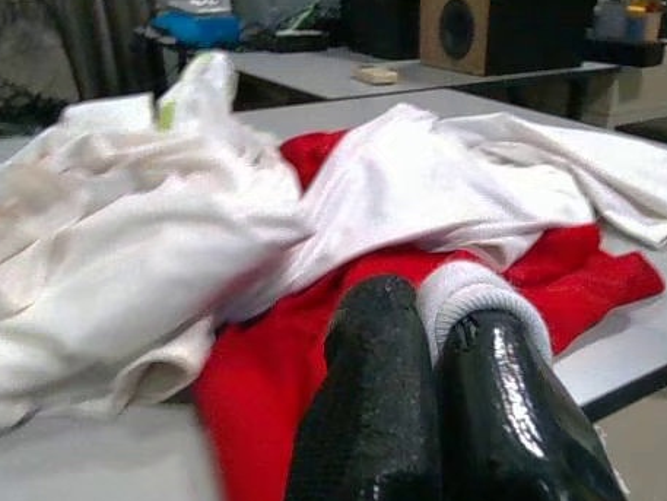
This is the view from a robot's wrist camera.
How far off is the spot at x=197, y=377 from whoever took this picture? Give it in cm. A rough figure will do. Answer: 27 cm
If I'm looking through this camera, how far away is the spot at x=35, y=164? Give it in cm. A rough figure will do. Answer: 33 cm
Quick one: the spot at x=29, y=197 nearer the lens than the spot at x=461, y=399? Answer: nope
How far back from the spot at x=596, y=319 is the spot at x=353, y=107 along the optical axis? Give it in cm. A rough figure will do. Answer: 53 cm
